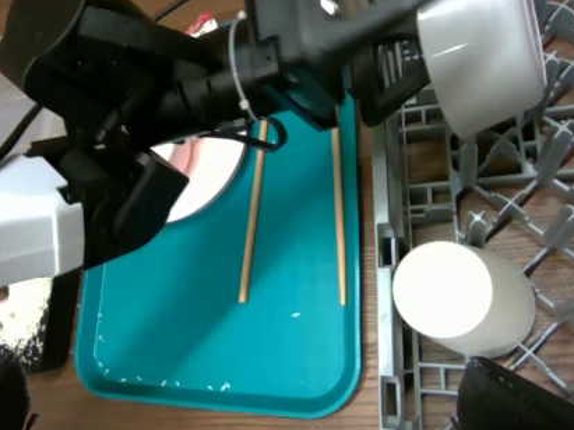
depth diff the spot at pixel column 152, row 344 - the spot at pixel column 108, row 240 (metres) ... 0.18
viewer distance to the spot at pixel column 429, row 214 (metres) ... 0.38
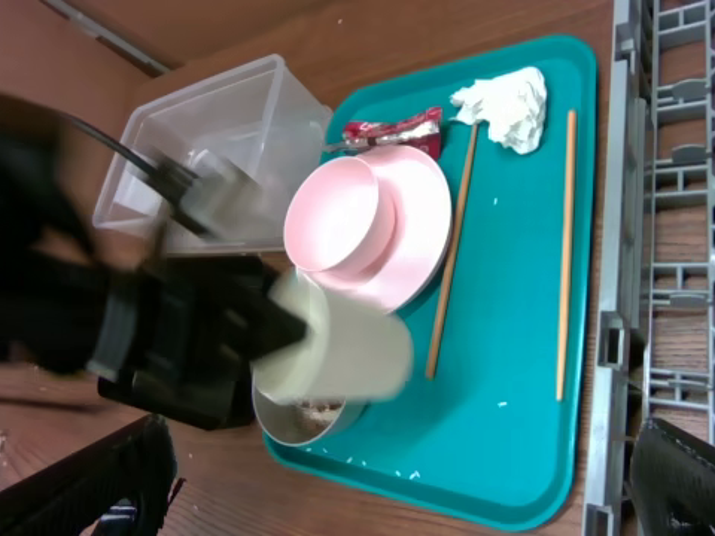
viewer distance to the spot at pixel column 250, row 119 (metres) ... 0.67
